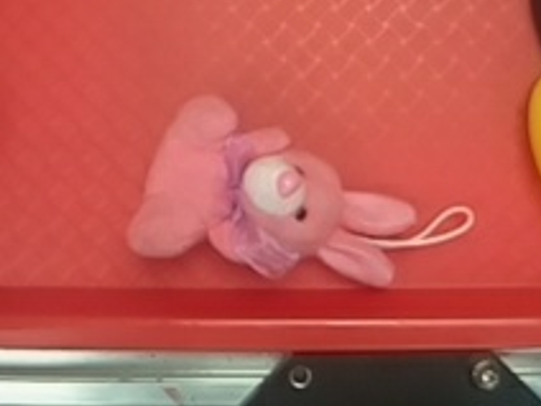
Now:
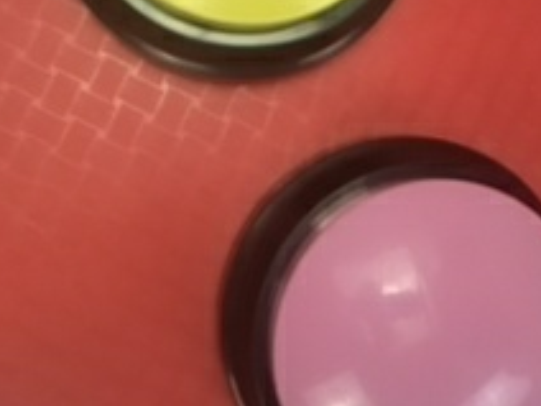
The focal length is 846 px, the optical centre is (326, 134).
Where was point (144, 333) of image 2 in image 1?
out of view
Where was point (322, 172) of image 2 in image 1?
out of view
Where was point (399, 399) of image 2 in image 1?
out of view
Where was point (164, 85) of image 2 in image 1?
out of view
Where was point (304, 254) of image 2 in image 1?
out of view
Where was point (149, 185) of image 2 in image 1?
out of view
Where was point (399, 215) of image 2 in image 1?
out of view
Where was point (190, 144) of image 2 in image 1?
out of view
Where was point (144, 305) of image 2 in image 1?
out of view
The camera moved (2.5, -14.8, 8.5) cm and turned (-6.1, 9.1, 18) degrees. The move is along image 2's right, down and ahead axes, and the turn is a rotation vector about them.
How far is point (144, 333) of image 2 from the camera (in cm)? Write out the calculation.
Same point in image 1: out of view, so can't triangulate
Depth by eye ≈ 19.8 cm
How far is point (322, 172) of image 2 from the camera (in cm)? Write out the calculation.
Same point in image 1: out of view, so can't triangulate
Depth by eye ≈ 19.1 cm
